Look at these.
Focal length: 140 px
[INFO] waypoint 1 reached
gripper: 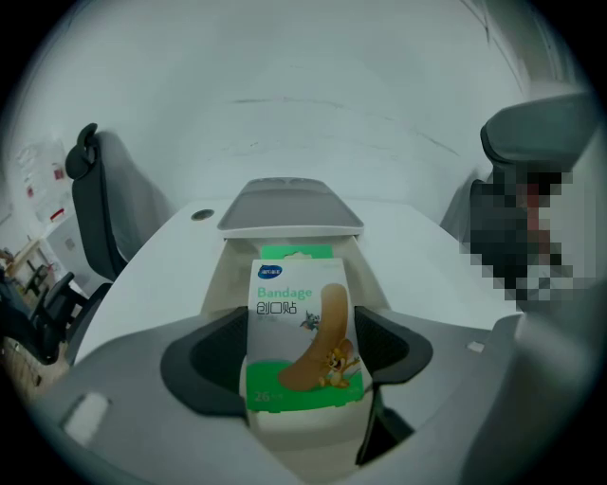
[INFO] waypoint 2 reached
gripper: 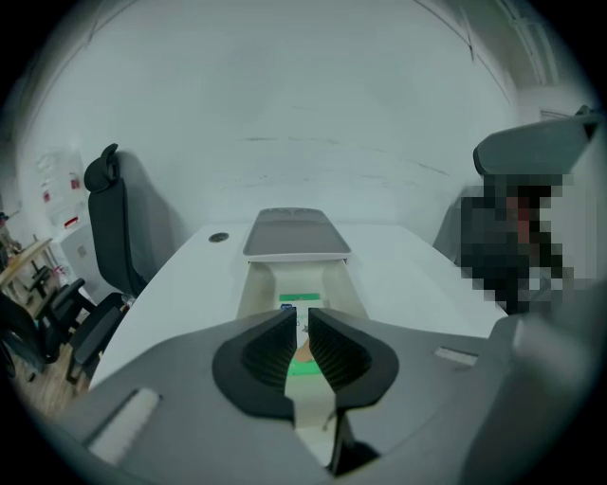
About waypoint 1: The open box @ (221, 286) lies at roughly 13 cm from the camera.
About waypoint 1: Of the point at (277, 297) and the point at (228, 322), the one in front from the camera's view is the point at (228, 322).
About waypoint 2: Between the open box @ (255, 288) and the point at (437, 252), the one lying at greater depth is the point at (437, 252).
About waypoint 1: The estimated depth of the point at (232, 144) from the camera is 37 cm.
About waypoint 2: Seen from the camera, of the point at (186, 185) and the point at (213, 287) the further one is the point at (186, 185).
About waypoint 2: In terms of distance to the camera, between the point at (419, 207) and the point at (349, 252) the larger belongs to the point at (419, 207).
